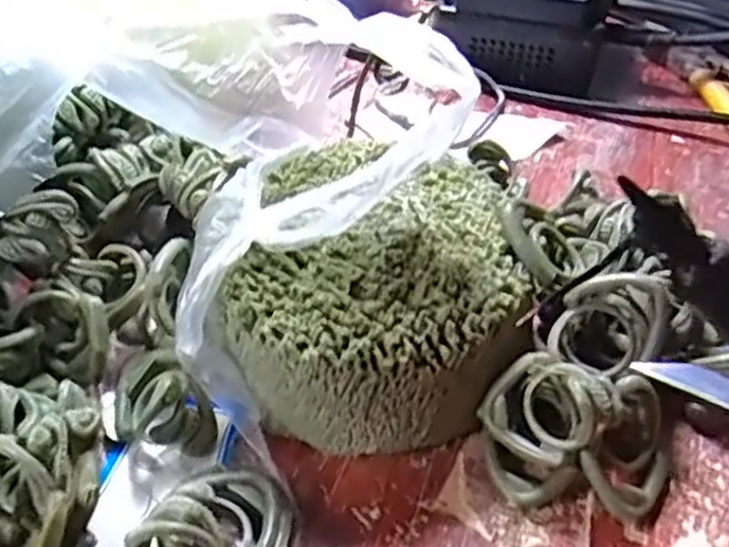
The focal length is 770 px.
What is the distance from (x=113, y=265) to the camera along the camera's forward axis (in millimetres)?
265

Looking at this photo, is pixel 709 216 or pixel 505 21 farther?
pixel 505 21

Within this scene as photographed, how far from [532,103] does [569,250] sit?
127mm

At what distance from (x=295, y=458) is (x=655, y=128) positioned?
0.230m

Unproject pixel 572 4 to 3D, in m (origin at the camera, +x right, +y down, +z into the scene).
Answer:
(0.092, -0.118, 0.339)

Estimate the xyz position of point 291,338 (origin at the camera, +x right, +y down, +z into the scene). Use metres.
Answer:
(-0.020, 0.018, 0.215)

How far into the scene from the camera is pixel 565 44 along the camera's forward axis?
353 millimetres

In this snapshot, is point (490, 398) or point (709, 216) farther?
point (709, 216)

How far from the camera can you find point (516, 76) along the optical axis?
36.9cm

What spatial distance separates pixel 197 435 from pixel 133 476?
0.072ft

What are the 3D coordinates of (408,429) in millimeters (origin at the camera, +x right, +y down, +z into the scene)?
(13, 46, 229)

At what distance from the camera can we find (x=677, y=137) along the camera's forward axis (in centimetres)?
34.8

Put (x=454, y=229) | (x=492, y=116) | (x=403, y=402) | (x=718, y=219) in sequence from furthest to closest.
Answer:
(x=492, y=116)
(x=718, y=219)
(x=454, y=229)
(x=403, y=402)

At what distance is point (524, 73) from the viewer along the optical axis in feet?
1.206

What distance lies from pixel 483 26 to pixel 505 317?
0.606 feet

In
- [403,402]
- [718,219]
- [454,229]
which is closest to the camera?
[403,402]

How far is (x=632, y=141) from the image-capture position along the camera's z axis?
348 mm

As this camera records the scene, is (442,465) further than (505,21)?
No

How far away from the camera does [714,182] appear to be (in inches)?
12.89

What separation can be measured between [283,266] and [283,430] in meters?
0.050

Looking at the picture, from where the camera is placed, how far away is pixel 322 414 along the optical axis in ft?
0.737

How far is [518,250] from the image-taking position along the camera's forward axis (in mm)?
236

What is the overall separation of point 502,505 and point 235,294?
0.324 feet
